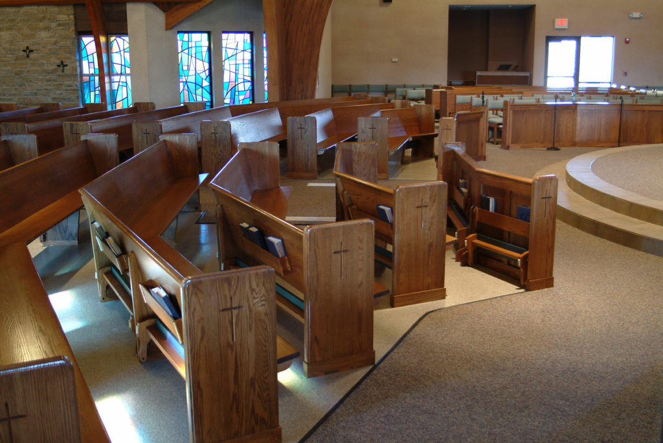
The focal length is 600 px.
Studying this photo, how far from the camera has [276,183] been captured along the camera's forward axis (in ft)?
15.1

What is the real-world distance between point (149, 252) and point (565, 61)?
57.9 feet

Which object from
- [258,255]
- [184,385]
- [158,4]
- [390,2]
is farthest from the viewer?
[390,2]

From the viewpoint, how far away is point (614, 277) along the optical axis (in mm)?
3473

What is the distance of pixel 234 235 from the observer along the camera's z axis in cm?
320

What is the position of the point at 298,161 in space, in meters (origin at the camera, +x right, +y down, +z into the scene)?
(-0.33, -0.61, 6.10)

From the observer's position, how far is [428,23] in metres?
16.9

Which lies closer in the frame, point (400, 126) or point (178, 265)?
point (178, 265)

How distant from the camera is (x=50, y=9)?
36.4ft

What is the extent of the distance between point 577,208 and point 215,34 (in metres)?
8.62

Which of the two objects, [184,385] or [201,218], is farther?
[201,218]

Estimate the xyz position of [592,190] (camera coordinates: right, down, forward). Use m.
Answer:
(2.19, -0.26, 5.01)

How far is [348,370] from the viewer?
2410mm

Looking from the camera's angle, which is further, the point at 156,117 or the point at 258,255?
the point at 156,117

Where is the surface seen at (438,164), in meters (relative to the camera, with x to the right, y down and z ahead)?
(1.05, -0.56, 5.87)

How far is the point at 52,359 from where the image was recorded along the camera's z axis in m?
1.25

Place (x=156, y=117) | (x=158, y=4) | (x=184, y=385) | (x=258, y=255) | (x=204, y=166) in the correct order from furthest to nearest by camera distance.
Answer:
1. (x=158, y=4)
2. (x=156, y=117)
3. (x=204, y=166)
4. (x=258, y=255)
5. (x=184, y=385)

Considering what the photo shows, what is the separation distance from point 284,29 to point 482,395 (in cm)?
856

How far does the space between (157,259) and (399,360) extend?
1079 millimetres

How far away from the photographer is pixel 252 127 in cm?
628

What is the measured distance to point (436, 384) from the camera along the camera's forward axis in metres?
2.29

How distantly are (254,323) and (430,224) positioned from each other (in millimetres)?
1398

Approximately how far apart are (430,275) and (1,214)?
245 cm
